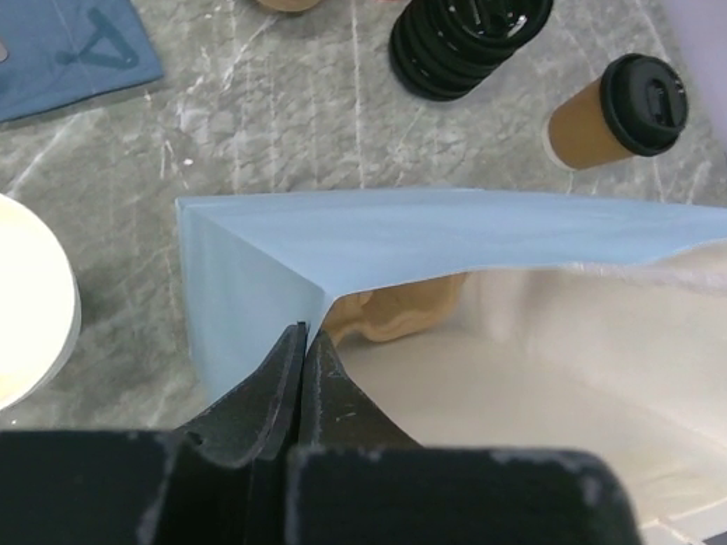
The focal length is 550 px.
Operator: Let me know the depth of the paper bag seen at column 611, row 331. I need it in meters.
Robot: That's 0.29 m.
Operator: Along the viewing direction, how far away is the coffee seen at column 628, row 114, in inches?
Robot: It's roughly 17 in from the lens.
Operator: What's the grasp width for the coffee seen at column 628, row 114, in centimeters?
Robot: About 8 cm, judging by the image.
